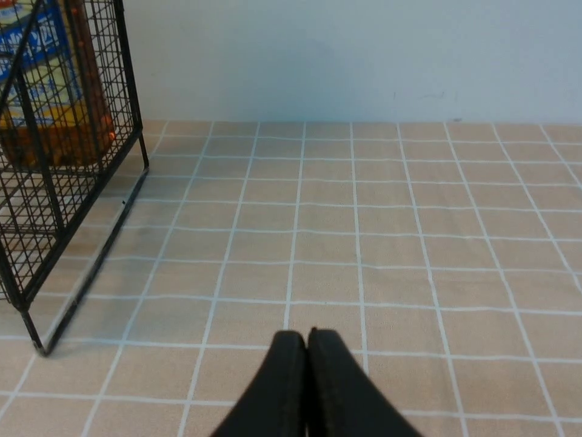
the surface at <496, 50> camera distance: 57 centimeters
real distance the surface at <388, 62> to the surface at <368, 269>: 27 centimeters
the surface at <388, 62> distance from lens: 57 centimeters
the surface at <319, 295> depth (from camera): 38 centimeters
